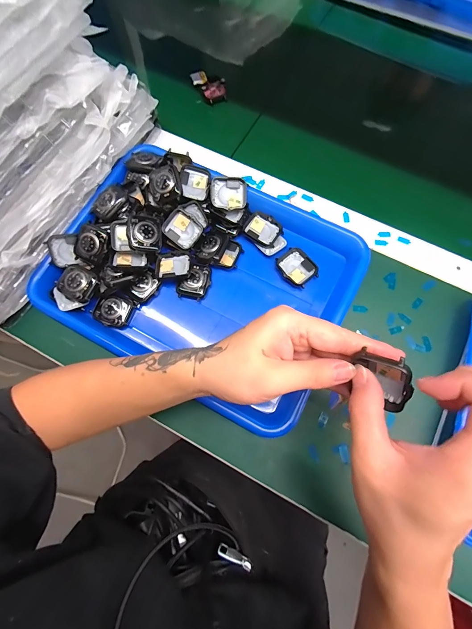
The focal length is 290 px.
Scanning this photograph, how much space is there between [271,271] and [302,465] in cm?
21.7

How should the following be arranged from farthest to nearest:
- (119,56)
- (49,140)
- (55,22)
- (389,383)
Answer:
(119,56), (49,140), (55,22), (389,383)

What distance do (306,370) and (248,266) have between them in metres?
0.185

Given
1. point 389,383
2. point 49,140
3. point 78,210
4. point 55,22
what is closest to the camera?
point 389,383

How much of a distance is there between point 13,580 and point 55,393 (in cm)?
13.7

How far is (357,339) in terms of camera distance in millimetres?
199

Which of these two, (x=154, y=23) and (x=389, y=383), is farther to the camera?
(x=154, y=23)

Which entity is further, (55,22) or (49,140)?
(49,140)

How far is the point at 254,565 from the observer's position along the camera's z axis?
1.120ft

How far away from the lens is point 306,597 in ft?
1.174

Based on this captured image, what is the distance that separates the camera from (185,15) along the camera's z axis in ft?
2.097

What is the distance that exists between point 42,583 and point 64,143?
40.5 cm

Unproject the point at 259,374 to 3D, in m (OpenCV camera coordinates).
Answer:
(0.016, 0.042, 0.204)

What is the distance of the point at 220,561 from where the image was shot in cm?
33.5

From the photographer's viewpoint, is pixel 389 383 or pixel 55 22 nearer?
pixel 389 383

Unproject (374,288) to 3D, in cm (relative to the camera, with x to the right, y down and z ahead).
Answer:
(17.0, -3.2, 35.7)

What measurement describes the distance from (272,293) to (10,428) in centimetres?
29.3

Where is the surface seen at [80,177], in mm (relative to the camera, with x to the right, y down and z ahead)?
(-178, -157, 336)

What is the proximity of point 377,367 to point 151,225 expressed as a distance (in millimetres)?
274

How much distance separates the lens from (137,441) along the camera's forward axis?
1.036 metres

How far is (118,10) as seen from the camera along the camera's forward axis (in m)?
0.702

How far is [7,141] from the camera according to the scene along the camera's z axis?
0.281m

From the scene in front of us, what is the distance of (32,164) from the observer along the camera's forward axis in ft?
1.006
